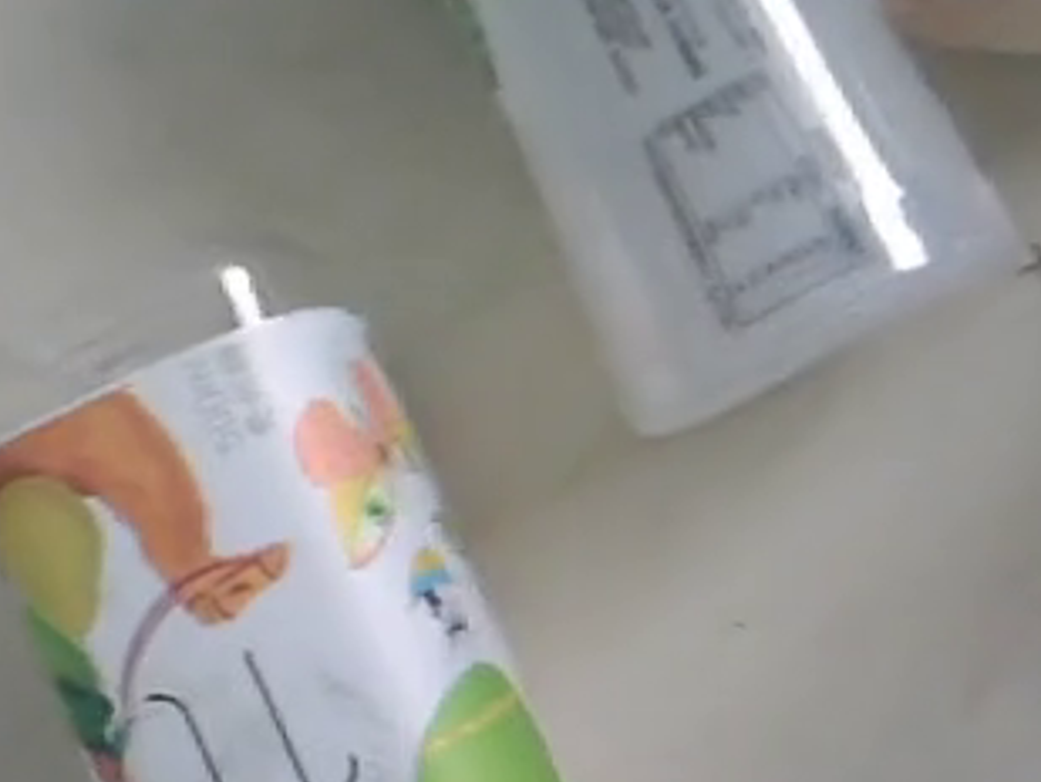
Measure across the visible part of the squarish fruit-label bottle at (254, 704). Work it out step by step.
True size ≈ 6.2 cm
Opposite edges: (96, 775), (487, 601)
Apparent size = √((487 − 96)² + (775 − 601)²) = 428 px
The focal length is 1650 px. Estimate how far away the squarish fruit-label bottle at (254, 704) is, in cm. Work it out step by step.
Depth = focal length × true size / apparent size = 1650 × 6.2 / 428 = 23.9 cm
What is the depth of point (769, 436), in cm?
28.9
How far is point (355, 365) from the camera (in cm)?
25.3
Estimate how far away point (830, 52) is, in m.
0.234
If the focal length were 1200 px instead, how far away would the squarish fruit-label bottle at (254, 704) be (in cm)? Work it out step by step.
Depth = focal length × true size / apparent size = 1200 × 6.2 / 428 = 17.4 cm
